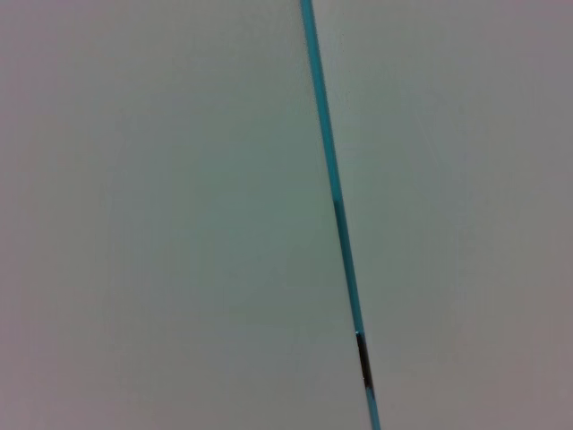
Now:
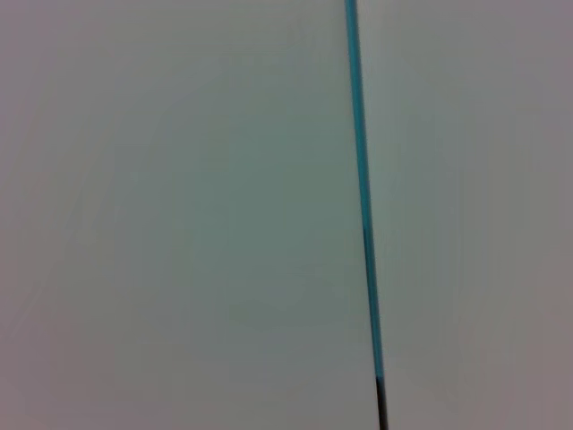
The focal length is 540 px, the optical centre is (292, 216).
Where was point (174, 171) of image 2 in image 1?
[181, 226]
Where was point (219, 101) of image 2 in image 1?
[222, 156]
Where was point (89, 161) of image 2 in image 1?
[99, 223]
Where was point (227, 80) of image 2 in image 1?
[228, 135]
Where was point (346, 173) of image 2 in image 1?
[349, 215]
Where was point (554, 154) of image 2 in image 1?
[549, 183]
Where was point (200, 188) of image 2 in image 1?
[209, 240]
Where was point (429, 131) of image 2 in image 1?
[426, 169]
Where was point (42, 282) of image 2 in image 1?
[59, 344]
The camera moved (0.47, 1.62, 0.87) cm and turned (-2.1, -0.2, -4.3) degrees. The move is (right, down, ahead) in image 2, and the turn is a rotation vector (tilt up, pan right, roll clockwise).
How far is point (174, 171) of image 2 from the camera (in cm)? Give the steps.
Same point in image 1: (181, 226)
Lens distortion: small
With the camera's turn undone = (181, 226) rotated by (2.1, 0.2, 4.3) degrees = (183, 198)
Disparity in y = 198 − 171 = 27 px
Pixels from centre = 198 − 216 = -18 px
Depth = (focal length × move down − pixels from centre × move ahead) / disparity = (540 × 1.62 − (-18) × 0.87) / 27 = (874.8 − (-15.66)) / 27 = 890.46 / 27 = 33.0 cm
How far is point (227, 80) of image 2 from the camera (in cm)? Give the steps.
Same point in image 1: (228, 135)
Lens distortion: small
With the camera's turn undone = (228, 135) rotated by (2.1, 0.2, 4.3) degrees = (237, 110)
Disparity in y = 110 − 80 = 30 px
Pixels from centre = 110 − 216 = -106 px
Depth = (focal length × move down − pixels from centre × move ahead) / disparity = (540 × 1.62 − (-106) × 0.87) / 30 = (874.8 − (-92.22)) / 30 = 967.02 / 30 = 32.2 cm
